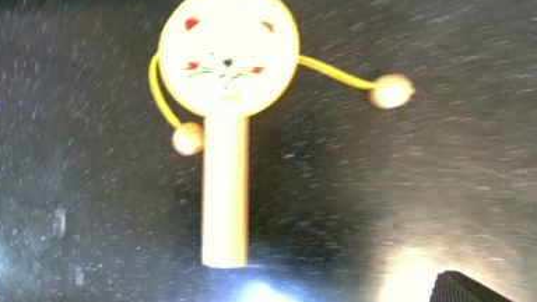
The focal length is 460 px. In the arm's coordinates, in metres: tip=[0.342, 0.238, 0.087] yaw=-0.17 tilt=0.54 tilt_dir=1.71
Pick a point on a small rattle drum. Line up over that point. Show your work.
Small rattle drum: at (225, 157)
Going straight down, the gripper lands at: (244, 224)
Offset right in the image ≈ -0.006 m
Offset up in the image ≈ 0.023 m
Image right, in the arm's axes = (cos(yaw), sin(yaw)) = (cos(-0.17), sin(-0.17)) = (0.986, -0.169)
Image up, in the arm's axes = (-sin(yaw), cos(yaw)) = (0.169, 0.986)
Move = offset right · image right + offset up · image up = -0.006 · (0.986, -0.169) + 0.023 · (0.169, 0.986) = (-0.002, 0.024) m
Goal = tip + move = (0.342, 0.238) + (-0.002, 0.024) = (0.340, 0.262) m
Distance to move = √((-0.002)² + 0.024²) = 0.024 m
Lined up already (within 0.02 m)? 0.024 ≥ 0.02, so no
